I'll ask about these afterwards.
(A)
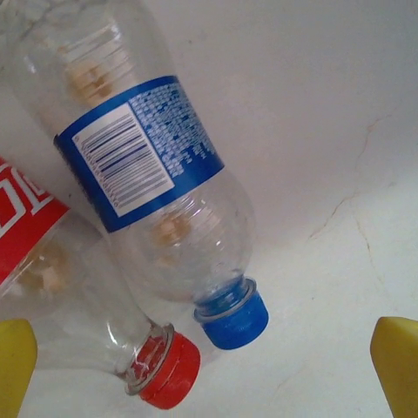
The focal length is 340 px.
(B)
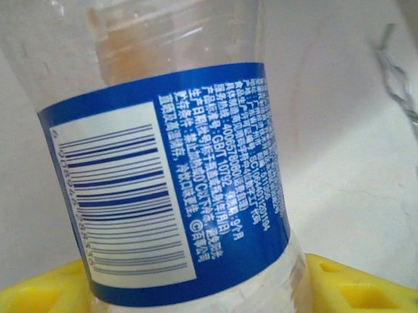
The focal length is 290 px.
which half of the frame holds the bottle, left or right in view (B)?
Left.
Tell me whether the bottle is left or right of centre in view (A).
Left.
